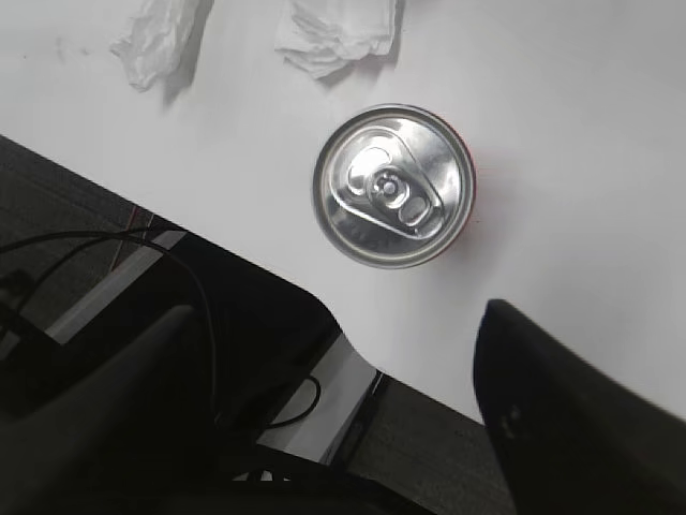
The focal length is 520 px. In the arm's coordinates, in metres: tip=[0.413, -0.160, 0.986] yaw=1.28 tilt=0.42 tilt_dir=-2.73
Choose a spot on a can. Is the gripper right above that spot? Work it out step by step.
Can: pixel (393, 188)
Going straight down, the gripper lands at: (428, 244)
Error right in the picture ≈ 0.003 m
Error up in the picture ≈ 0.035 m
Picture right, in the arm's axes = (cos(yaw), sin(yaw)) = (cos(1.28), sin(1.28)) = (0.287, 0.958)
Picture up, in the arm's axes = (-sin(yaw), cos(yaw)) = (-0.958, 0.287)
Move = error right * picture right + error up * picture up = 0.003 * (0.287, 0.958) + 0.035 * (-0.958, 0.287) = (-0.033, 0.013) m
Target = tip + move = (0.413, -0.160) + (-0.033, 0.013) = (0.380, -0.147) m
Distance to move = sqrt((-0.033)^2 + 0.013^2) = 0.035 m
Lined up (within 0.02 m)? 0.035 >= 0.02, so no
